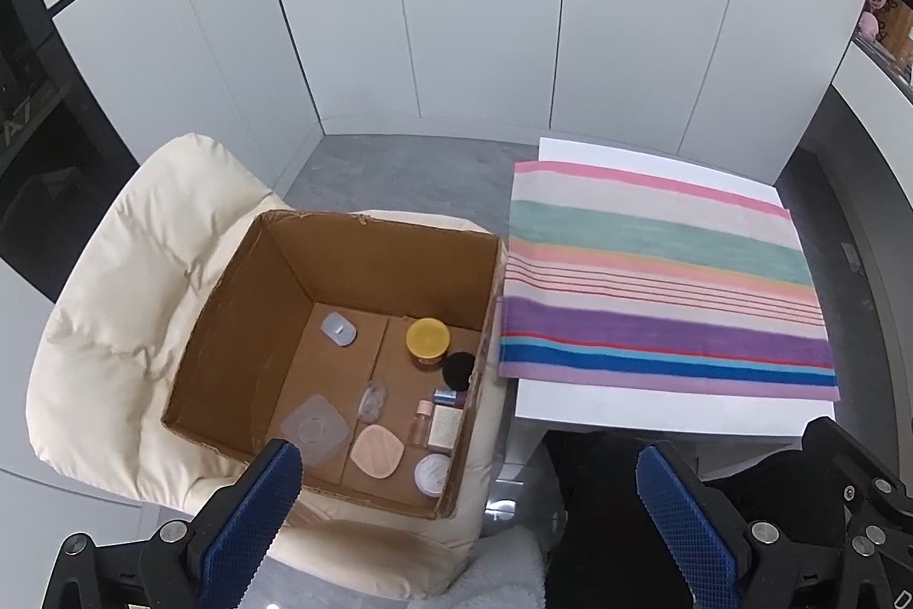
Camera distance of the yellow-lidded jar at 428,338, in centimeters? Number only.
52.1
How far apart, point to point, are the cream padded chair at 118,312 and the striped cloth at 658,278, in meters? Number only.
0.770
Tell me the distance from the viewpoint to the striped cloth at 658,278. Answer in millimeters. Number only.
579
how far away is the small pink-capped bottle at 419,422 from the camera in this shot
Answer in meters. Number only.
0.529
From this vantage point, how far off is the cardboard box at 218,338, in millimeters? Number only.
411
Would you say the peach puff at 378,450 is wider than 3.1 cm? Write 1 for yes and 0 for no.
1
